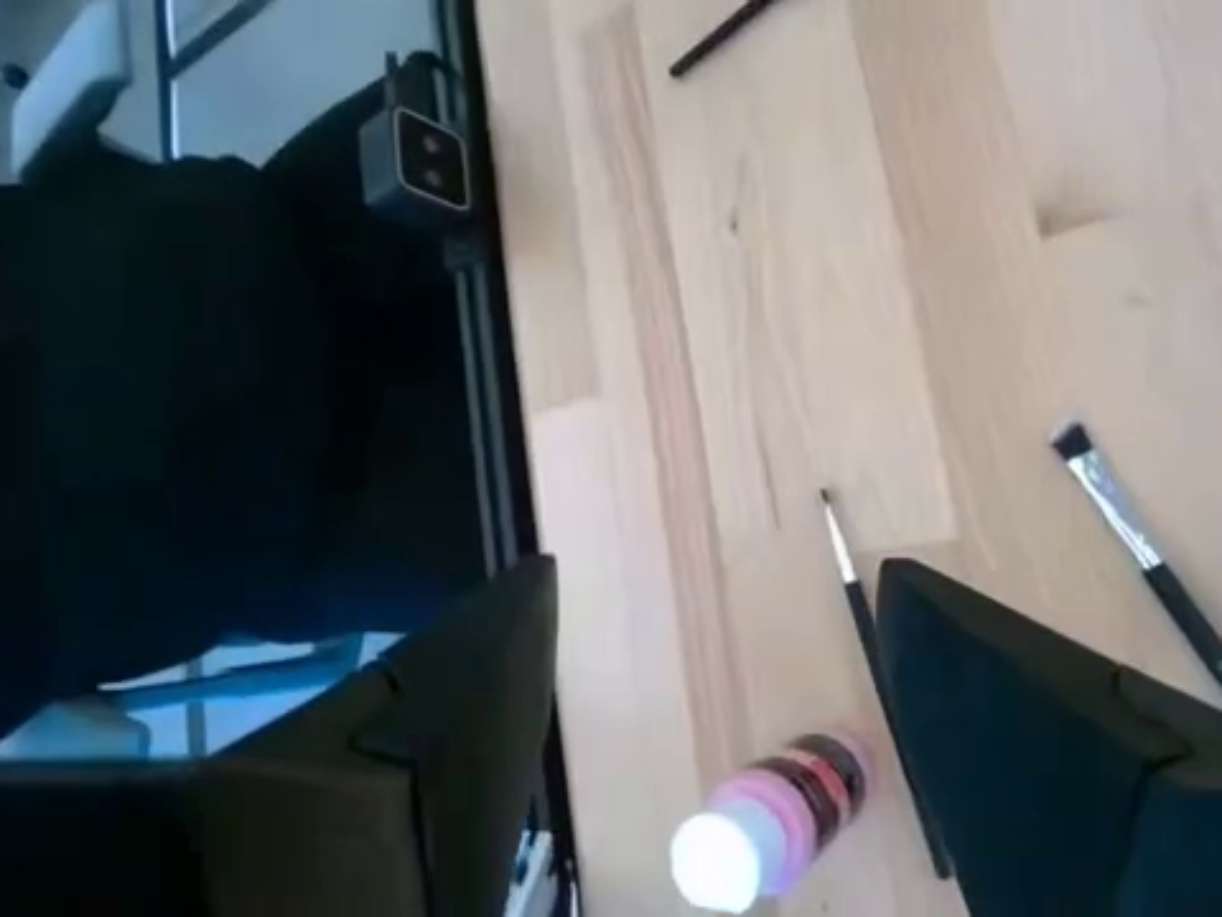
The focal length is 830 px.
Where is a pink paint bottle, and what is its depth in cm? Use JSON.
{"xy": [744, 849], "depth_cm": 22.0}
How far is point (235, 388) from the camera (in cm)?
59.2
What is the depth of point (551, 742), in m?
0.378
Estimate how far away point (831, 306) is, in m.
0.324
